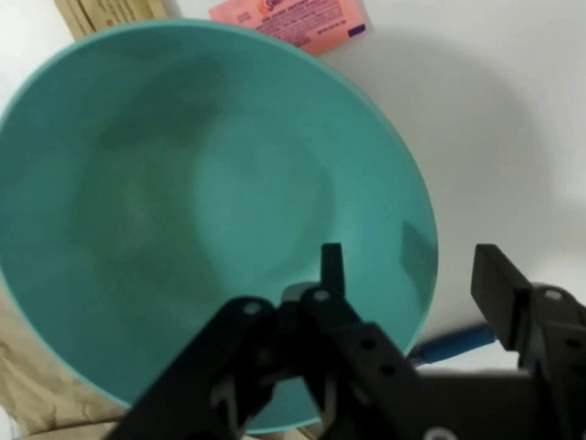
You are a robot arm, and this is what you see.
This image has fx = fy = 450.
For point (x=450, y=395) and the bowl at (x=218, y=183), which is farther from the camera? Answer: The bowl at (x=218, y=183)
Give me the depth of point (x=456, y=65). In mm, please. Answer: 196 mm
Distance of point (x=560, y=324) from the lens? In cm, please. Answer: 9.9 cm
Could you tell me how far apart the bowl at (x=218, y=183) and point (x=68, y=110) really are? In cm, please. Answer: 7.3 cm
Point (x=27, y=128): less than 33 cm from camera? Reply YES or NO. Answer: YES
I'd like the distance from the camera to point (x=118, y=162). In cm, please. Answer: 19.9 cm
